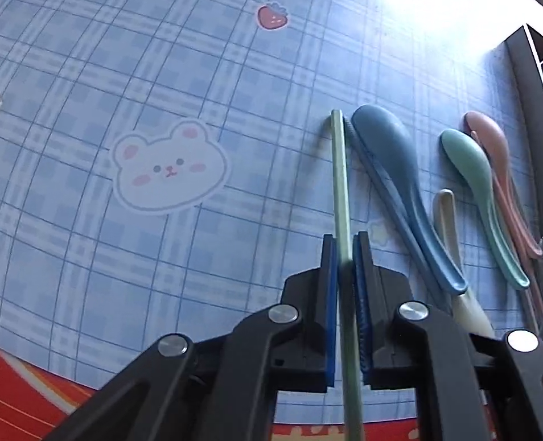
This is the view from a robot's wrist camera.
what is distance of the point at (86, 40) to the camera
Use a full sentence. The camera's distance to the point at (86, 40) comes out to 19.1 cm.
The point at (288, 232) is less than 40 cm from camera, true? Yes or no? Yes
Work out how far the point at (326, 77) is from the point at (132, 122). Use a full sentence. A straight line from the point at (326, 77) to the point at (132, 122) would be 14.0 cm long.
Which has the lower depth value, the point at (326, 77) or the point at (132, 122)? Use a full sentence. Comparing how far the point at (326, 77) and the point at (132, 122) are from the camera, the nearer is the point at (132, 122).
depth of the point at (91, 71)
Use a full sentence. From the lens, the point at (91, 71) is about 18.9 cm away.
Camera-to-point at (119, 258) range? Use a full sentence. In this image, the depth of the point at (119, 258) is roughly 17.5 cm.
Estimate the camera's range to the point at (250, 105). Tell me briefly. The depth of the point at (250, 105) is 21.5 cm.
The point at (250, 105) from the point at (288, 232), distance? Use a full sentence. The segment joining the point at (250, 105) and the point at (288, 232) has a length of 8.3 cm.
